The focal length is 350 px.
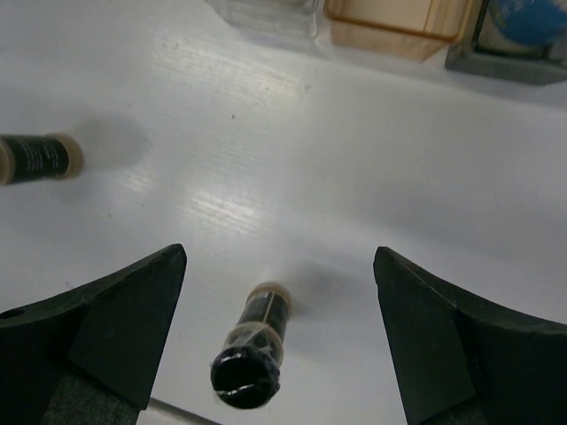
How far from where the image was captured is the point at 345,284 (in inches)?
11.53

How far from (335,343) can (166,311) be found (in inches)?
8.31

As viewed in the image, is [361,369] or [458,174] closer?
[458,174]

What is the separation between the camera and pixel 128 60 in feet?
0.901

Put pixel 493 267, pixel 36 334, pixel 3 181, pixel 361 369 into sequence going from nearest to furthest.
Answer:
pixel 36 334
pixel 3 181
pixel 493 267
pixel 361 369

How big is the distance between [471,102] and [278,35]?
0.152 meters

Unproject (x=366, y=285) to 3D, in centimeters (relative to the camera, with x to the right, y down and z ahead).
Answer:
(6.3, 6.3, 29.1)

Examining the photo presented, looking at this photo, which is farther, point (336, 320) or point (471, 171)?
point (336, 320)

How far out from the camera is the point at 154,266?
0.386 ft

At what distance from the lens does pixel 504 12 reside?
0.189 meters

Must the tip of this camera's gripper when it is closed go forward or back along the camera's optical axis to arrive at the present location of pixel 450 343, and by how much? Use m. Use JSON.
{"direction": "back", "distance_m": 0.070}

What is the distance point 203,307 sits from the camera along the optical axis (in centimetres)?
31.1

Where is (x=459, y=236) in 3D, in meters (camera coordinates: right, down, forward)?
(0.134, 0.021, 0.275)

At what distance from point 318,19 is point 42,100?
23.5cm

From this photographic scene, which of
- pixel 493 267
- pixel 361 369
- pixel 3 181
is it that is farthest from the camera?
pixel 361 369

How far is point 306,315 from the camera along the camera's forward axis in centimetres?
30.2

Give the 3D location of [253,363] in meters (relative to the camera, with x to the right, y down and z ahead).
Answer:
(-0.021, 0.088, 0.200)

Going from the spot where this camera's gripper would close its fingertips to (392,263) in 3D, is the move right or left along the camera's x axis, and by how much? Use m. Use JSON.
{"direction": "right", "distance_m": 0.042}

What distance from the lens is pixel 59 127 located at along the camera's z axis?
0.956 ft

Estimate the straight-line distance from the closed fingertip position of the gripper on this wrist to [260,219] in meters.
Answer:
0.142

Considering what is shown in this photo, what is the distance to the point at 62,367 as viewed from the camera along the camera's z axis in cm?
7.1

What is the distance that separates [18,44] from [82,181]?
0.391ft

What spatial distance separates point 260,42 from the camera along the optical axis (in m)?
0.262

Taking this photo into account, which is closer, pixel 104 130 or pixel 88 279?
pixel 104 130

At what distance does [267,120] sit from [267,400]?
195 mm

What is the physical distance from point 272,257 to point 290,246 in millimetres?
18

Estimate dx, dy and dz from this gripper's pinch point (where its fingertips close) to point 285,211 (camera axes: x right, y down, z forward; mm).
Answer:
(1, -18, 137)
